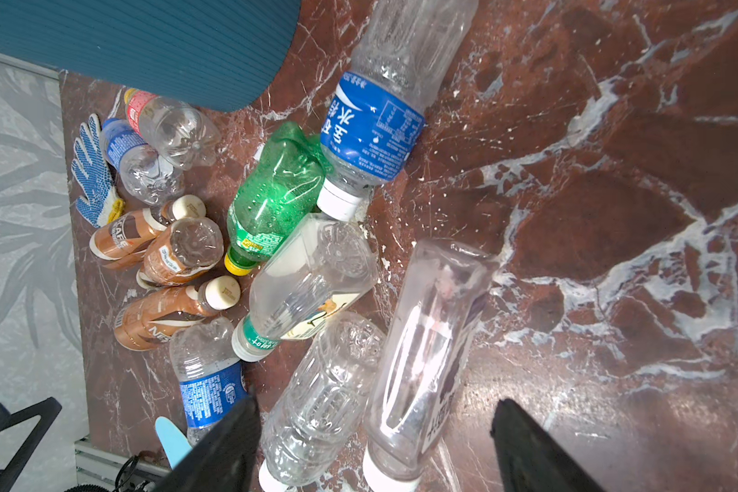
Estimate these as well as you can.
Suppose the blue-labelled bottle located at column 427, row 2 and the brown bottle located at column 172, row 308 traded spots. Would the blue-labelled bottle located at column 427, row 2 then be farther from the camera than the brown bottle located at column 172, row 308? Yes
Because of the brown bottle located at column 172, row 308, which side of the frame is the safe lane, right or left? Right
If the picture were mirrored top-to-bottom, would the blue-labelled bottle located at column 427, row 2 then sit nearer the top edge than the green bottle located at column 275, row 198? No
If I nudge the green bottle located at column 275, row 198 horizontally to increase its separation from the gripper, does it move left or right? Left
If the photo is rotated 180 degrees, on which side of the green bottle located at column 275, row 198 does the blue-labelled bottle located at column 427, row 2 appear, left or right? Left
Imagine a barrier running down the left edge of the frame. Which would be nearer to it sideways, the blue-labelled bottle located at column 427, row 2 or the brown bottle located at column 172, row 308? The brown bottle
